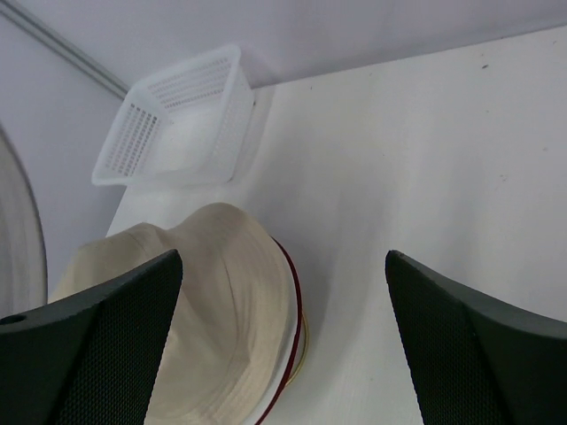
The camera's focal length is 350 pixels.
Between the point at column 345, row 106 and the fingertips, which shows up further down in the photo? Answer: the fingertips
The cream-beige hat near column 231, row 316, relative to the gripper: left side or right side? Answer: left
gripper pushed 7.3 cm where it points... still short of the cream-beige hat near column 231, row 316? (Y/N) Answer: N
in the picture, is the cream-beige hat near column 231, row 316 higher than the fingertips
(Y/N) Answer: N
